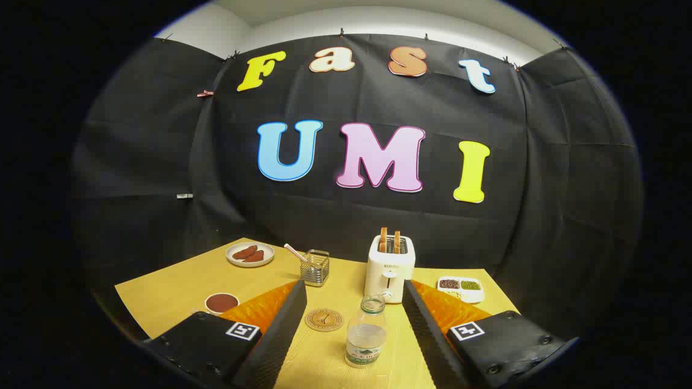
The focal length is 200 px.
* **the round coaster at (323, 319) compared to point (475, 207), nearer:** The round coaster at (323, 319)
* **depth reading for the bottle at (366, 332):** 0.205 metres
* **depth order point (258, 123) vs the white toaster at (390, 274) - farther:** Point (258, 123)
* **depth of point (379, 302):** 0.216 metres
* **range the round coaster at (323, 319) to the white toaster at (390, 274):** 0.211 metres
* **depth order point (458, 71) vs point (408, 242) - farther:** Point (458, 71)
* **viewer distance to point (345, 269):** 0.677 metres
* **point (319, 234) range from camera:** 0.852 metres
